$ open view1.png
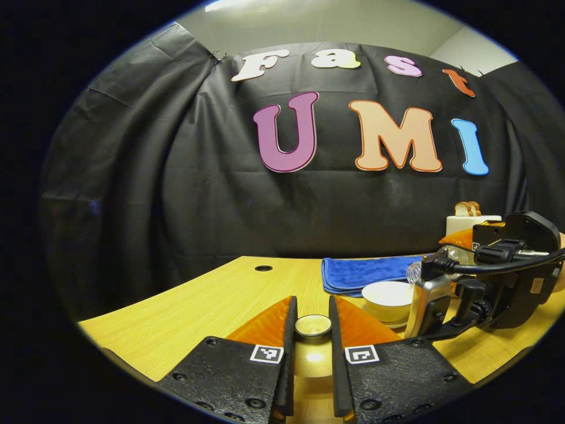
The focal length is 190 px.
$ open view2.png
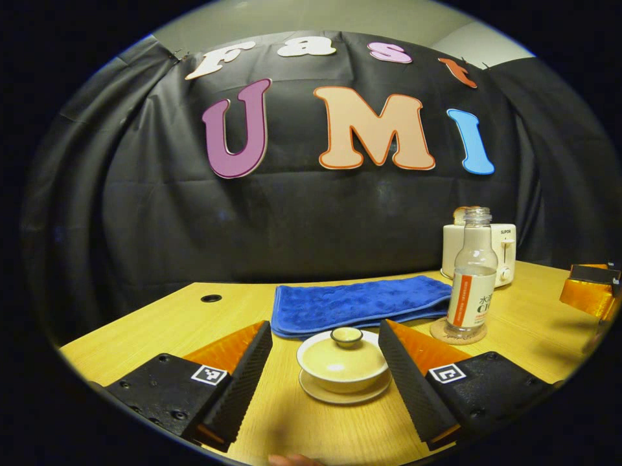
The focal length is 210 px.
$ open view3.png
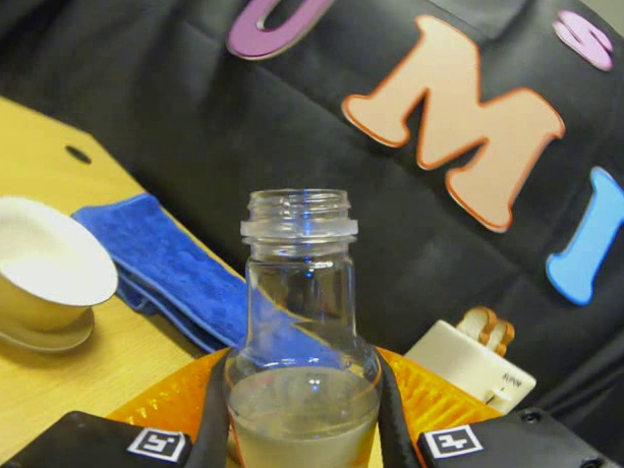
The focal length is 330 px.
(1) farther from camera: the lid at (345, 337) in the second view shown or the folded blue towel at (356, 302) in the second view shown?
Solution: The folded blue towel
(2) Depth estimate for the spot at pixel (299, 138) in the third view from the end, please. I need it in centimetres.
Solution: 55.9 cm
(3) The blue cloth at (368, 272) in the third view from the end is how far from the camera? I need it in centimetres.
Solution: 37.1 cm
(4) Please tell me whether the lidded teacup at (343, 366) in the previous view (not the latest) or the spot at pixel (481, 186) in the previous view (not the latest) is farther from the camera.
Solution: The spot at pixel (481, 186) in the previous view (not the latest)
